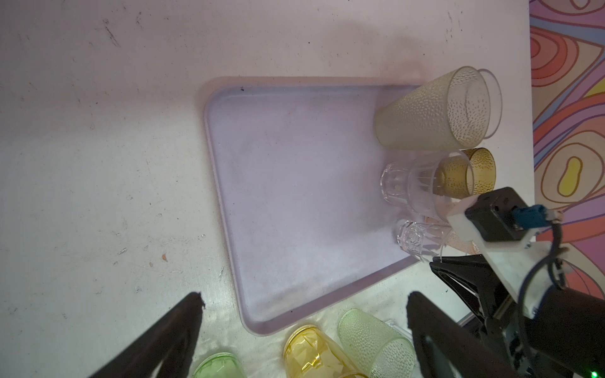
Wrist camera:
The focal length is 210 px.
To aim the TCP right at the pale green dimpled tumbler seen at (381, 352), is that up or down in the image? down
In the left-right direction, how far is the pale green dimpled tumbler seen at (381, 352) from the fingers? right by 3.5 inches
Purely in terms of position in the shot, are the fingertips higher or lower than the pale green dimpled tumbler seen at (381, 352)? higher
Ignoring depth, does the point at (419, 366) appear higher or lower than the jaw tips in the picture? lower
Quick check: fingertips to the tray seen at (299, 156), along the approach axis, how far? approx. 7.5 inches
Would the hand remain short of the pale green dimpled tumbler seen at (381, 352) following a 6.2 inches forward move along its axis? no
